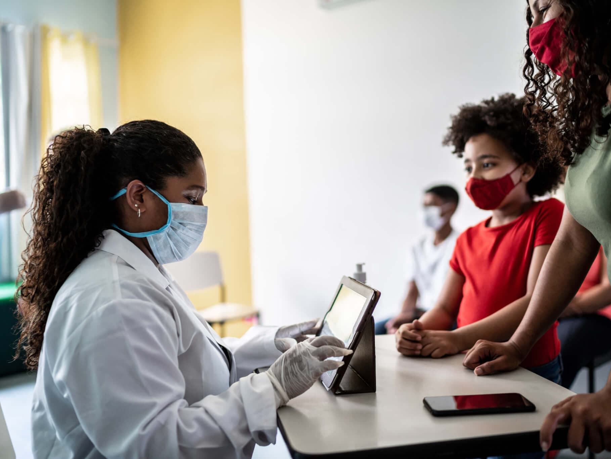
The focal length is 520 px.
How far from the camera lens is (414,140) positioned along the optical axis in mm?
3021

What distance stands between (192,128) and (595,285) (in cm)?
340

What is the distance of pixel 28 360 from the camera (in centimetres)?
131

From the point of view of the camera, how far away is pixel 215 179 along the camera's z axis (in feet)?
14.5

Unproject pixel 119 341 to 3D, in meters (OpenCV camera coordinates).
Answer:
(-0.34, 0.21, 0.97)

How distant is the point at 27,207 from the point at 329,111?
8.49ft

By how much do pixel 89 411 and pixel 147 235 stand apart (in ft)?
1.40

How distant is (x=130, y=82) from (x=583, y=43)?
4.94 metres

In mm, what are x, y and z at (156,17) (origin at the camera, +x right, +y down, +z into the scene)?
(-1368, -1951, 4786)

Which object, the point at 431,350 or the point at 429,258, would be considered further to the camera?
the point at 429,258

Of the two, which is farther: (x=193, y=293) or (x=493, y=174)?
(x=193, y=293)

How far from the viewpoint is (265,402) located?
3.25 ft

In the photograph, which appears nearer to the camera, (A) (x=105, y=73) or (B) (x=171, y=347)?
(B) (x=171, y=347)

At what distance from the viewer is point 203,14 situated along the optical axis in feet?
14.2

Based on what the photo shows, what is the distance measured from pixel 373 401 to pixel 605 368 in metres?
2.52

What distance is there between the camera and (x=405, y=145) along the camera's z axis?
3073 millimetres

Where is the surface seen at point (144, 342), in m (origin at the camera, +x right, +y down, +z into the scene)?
(-0.31, 0.22, 0.99)

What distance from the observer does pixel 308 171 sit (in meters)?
3.67

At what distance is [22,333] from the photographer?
52.4 inches

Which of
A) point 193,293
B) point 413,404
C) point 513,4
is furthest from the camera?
point 193,293

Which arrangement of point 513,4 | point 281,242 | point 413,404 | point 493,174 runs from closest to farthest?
point 413,404, point 493,174, point 513,4, point 281,242

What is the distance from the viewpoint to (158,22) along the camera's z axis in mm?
4778

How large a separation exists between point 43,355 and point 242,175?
316 cm
